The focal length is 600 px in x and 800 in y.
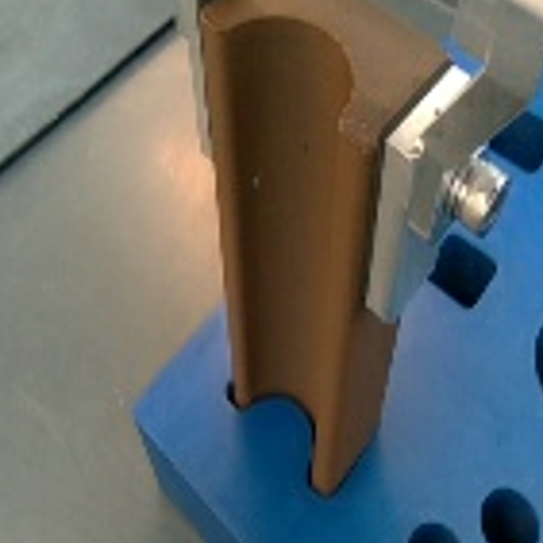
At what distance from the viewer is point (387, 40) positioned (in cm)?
11.7

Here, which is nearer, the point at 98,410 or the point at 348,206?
the point at 348,206

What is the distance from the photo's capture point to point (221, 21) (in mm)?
121

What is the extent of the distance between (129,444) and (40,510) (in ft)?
0.135

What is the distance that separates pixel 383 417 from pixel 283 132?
0.329ft

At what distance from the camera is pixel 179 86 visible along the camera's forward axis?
37.6 cm

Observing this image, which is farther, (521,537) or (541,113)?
(541,113)

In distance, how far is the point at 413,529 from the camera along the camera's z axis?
0.186 metres

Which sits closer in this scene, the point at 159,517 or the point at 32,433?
the point at 159,517

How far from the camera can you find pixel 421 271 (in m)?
0.124

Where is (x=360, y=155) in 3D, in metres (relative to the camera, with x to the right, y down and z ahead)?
(0.015, -0.015, 0.105)

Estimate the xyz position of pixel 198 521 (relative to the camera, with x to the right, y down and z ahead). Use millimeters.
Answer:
(-28, 71, 224)

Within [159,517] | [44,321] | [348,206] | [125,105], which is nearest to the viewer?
[348,206]

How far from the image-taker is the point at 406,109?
0.106m

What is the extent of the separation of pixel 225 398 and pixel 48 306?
0.131 meters

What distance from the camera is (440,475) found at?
19.4 centimetres

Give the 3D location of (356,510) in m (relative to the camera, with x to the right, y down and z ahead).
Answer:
(0.027, 0.058, 0.190)

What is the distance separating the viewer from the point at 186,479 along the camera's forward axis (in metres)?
0.201

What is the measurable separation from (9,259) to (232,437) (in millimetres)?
173

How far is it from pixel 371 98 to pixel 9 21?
315 mm

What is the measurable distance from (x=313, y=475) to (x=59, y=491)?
12.2 cm

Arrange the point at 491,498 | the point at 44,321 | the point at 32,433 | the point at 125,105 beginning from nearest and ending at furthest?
the point at 491,498 → the point at 32,433 → the point at 44,321 → the point at 125,105

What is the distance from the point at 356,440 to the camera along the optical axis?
0.595ft
